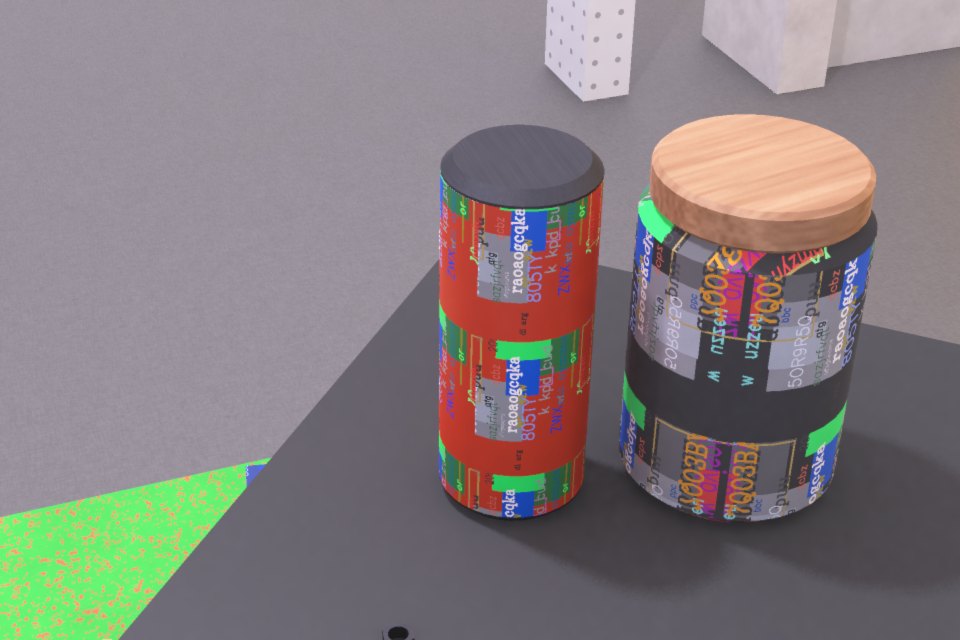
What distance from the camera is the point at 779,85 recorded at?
3.082 metres

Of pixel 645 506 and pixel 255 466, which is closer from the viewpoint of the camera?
pixel 645 506

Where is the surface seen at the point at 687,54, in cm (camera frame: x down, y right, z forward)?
(-54.9, 42.9, 325.4)

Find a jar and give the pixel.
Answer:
[745, 315]

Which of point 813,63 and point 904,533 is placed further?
point 813,63

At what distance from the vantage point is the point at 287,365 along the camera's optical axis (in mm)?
2295

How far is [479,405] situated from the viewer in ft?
1.745

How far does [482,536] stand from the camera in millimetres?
554

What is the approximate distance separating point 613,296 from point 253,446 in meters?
1.503

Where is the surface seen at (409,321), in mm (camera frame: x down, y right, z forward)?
(1, -30, 668)

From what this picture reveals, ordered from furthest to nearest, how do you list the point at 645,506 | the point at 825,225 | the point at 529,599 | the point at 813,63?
the point at 813,63 → the point at 645,506 → the point at 529,599 → the point at 825,225

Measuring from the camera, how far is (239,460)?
210.8 centimetres

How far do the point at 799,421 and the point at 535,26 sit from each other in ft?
9.534

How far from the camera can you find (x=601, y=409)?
2.027 feet

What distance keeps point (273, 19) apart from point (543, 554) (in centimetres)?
295.3

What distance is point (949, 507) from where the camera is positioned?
1.875 ft

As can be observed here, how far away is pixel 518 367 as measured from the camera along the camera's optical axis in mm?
520

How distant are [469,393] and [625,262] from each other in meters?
2.039
